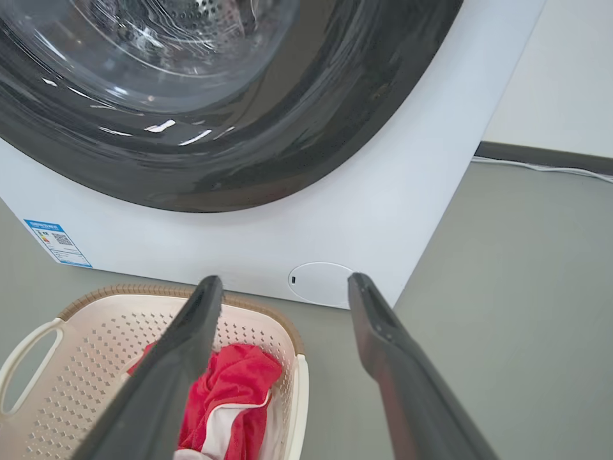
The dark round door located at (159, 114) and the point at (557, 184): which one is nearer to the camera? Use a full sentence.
Between the point at (557, 184) and the dark round door located at (159, 114), the nearer to the camera turns out to be the dark round door located at (159, 114).
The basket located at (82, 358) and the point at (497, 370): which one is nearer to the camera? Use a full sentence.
Between the point at (497, 370) and the basket located at (82, 358), the nearer to the camera turns out to be the basket located at (82, 358).
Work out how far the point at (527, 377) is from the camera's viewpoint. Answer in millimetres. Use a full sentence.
From the lens, the point at (527, 377) is about 420 millimetres away.
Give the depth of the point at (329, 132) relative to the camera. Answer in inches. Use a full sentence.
Measured from the camera, the point at (329, 132) is 11.5 inches away.
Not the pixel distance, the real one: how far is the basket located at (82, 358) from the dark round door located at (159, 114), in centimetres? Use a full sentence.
The distance from the basket located at (82, 358) to the dark round door located at (159, 114) is 28.3 centimetres.
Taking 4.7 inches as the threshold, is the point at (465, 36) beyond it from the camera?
yes
